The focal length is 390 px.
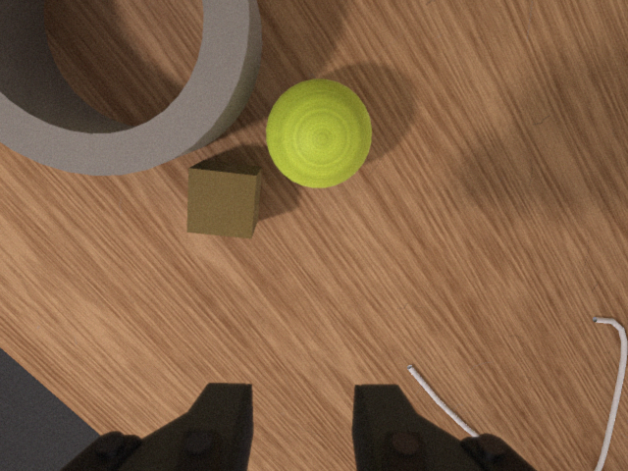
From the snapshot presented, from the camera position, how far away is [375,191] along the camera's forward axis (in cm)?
18.9

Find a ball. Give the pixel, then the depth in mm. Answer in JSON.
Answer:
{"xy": [319, 133], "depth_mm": 138}

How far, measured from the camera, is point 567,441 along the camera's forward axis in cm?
24.3

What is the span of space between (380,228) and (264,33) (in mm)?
103

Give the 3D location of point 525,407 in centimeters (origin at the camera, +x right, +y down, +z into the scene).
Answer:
(12.7, 10.3, 23.4)

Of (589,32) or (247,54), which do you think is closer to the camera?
(247,54)

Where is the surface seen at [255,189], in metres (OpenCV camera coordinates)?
(-0.024, -0.019, 0.160)

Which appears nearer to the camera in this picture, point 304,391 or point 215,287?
point 215,287

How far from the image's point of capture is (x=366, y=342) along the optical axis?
21.5 centimetres

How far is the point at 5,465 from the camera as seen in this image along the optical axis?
44.67 inches

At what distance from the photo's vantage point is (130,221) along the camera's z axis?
189mm

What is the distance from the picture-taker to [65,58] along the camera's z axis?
0.545 feet

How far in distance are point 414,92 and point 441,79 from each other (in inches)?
0.50

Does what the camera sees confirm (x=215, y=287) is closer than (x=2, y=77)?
No

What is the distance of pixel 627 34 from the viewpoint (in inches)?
6.80

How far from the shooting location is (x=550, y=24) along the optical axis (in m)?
0.17

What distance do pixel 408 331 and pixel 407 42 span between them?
0.472 feet

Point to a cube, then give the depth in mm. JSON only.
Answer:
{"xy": [223, 198], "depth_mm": 160}

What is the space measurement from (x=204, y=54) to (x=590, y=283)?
0.22 meters
